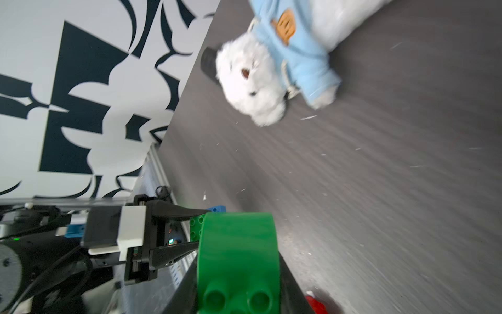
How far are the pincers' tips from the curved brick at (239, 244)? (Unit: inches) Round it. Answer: 1
